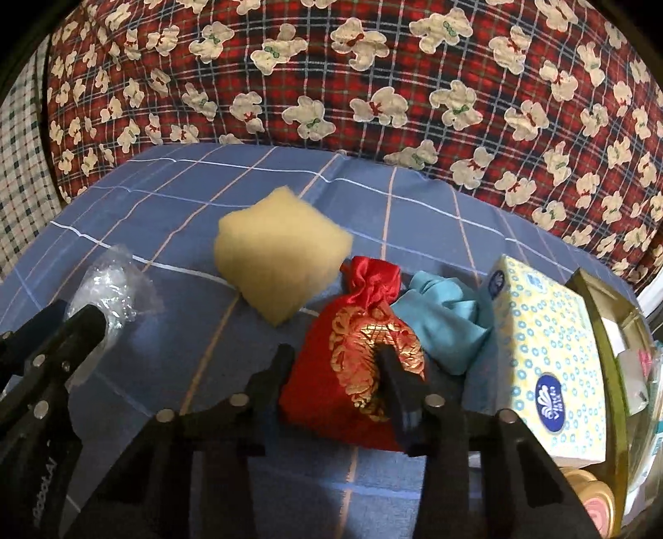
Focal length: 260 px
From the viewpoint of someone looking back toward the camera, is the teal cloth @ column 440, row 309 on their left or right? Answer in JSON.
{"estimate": "left"}
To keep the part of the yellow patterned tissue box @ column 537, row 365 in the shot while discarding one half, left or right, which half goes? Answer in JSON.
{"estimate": "left"}
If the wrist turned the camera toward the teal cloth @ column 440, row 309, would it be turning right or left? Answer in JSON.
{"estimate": "right"}
